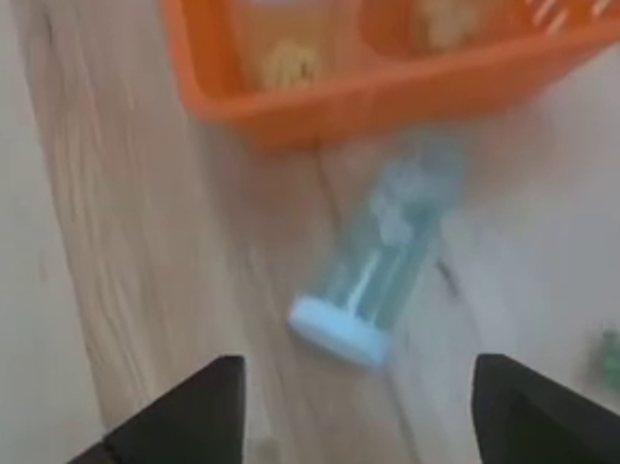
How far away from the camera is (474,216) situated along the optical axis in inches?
7.98

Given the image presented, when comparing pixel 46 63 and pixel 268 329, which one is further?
pixel 46 63

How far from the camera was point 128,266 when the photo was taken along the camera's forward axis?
19.9 cm

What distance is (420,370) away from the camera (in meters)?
0.19

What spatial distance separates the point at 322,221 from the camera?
20.3 cm

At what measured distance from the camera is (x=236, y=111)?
0.15m

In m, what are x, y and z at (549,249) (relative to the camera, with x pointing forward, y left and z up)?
(0.200, -0.068, -0.005)

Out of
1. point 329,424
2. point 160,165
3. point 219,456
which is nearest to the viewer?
point 219,456

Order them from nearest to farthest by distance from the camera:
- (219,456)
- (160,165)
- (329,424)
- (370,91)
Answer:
(219,456) → (370,91) → (329,424) → (160,165)

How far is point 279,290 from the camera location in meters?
0.20

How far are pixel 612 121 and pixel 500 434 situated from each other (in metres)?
0.14

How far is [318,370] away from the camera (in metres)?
0.19

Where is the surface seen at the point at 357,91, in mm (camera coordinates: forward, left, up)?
(155, -10, 30)

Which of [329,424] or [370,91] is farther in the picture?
[329,424]

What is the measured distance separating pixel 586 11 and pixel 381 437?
124mm

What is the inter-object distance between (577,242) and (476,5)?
7.2 centimetres

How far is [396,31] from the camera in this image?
21.8 centimetres

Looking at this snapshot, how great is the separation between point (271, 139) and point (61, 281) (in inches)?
2.83

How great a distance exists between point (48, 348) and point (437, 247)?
0.11 metres

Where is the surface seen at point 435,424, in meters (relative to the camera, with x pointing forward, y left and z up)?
(0.187, -0.033, -0.051)

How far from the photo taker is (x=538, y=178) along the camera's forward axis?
206mm

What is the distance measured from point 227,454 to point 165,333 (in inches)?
4.26

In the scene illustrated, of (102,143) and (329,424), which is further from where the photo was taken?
(102,143)
